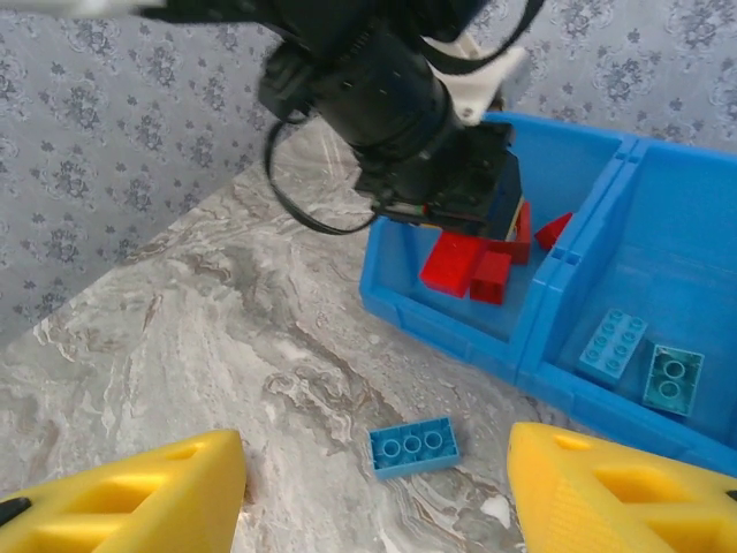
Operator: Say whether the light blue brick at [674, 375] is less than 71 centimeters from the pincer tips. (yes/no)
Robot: Yes
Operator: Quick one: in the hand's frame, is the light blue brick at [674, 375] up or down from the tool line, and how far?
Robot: Down 14.2 centimeters
